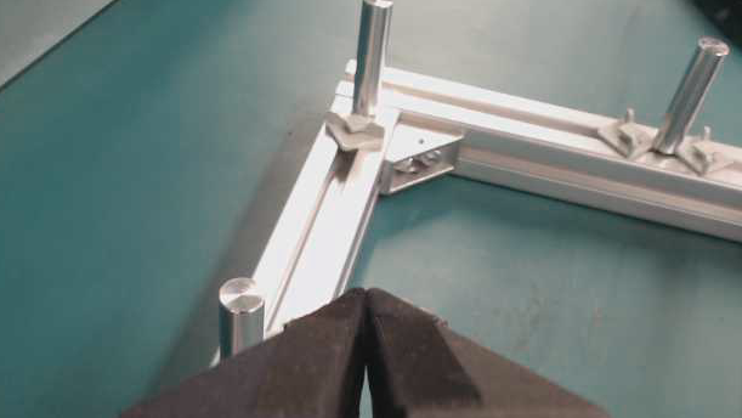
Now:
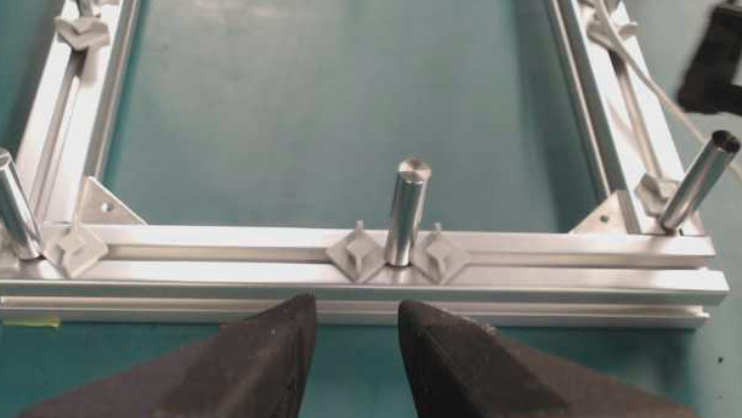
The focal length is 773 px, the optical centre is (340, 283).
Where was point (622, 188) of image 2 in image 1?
out of view
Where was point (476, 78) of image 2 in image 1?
out of view
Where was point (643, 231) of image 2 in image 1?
out of view
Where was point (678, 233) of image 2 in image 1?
out of view
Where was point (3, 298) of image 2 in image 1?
out of view
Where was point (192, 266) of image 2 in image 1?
out of view
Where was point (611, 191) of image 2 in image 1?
out of view
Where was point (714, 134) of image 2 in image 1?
out of view
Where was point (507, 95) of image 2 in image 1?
out of view
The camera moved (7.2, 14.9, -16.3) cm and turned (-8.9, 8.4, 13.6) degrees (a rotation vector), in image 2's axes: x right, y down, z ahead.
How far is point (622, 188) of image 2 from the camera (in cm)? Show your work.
Match in image 1: out of view, so can't triangulate
Depth ≈ 36.0 cm
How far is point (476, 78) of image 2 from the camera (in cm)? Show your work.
Match in image 1: out of view, so can't triangulate
Depth ≈ 42.8 cm
